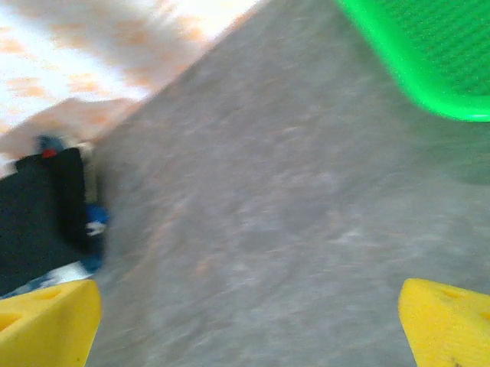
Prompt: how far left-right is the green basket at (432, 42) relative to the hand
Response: Right: 18.4 centimetres.

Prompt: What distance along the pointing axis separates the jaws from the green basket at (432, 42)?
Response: Roughly 25.9 centimetres.

